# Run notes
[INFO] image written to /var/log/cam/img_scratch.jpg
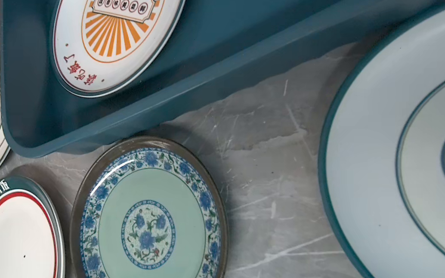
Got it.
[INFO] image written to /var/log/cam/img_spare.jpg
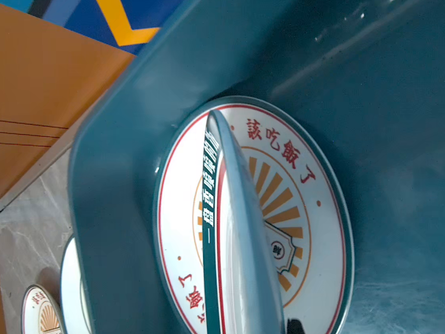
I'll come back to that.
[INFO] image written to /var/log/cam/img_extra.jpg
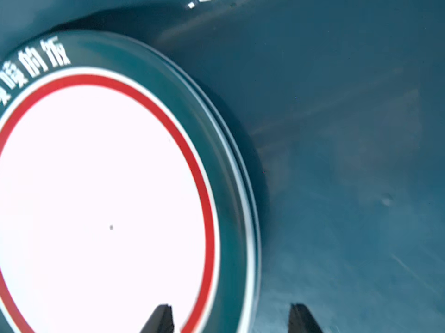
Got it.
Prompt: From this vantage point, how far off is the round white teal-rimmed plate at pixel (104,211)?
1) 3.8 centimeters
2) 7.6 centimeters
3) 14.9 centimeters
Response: 3

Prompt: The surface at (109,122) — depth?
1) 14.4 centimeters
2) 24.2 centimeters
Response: 1

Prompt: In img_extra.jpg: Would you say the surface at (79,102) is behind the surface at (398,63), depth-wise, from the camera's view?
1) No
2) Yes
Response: 2

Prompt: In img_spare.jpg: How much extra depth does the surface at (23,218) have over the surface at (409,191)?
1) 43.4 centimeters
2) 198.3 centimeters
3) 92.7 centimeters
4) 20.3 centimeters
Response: 1

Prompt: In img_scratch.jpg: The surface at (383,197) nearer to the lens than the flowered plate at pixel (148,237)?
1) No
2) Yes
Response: 2

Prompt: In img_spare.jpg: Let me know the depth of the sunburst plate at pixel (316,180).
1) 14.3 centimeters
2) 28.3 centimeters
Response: 1

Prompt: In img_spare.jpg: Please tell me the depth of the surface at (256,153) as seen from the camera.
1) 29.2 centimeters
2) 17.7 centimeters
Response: 2

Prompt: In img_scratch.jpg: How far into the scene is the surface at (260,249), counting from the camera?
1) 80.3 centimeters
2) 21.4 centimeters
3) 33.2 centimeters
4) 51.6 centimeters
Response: 2

